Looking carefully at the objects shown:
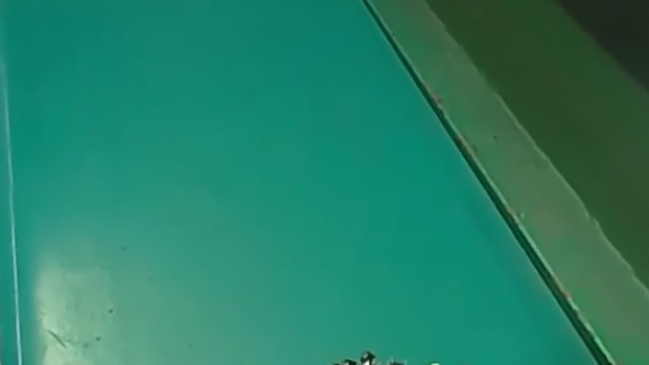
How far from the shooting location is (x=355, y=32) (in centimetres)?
49.1

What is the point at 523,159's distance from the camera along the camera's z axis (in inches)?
18.21

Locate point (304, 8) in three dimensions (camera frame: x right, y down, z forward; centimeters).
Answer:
(-1.9, -14.6, 50.7)

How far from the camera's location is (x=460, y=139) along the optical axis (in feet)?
1.469

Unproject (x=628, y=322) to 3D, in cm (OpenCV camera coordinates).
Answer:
(15.9, 7.4, 39.0)

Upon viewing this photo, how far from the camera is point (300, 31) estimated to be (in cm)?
49.6

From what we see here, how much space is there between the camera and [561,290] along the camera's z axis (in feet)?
1.282

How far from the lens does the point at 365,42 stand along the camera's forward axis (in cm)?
48.5

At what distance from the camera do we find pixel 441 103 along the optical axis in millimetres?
468

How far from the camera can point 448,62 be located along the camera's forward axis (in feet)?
1.634

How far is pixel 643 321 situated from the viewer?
0.396 metres
